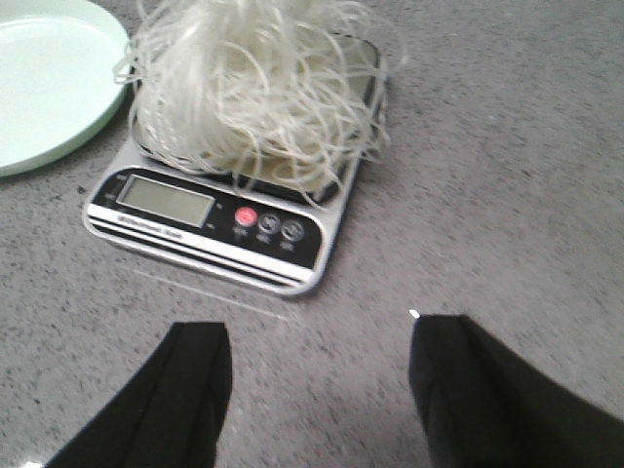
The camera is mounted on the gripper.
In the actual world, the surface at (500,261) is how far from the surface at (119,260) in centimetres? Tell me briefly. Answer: roughly 23.4 centimetres
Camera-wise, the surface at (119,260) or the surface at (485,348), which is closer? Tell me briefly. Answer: Going with the surface at (485,348).
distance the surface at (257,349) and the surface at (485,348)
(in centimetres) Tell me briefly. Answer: Approximately 19.1 centimetres.
